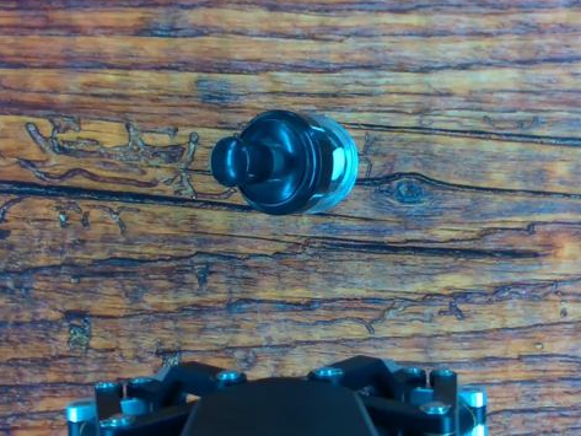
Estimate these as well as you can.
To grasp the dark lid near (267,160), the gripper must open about 65 mm.
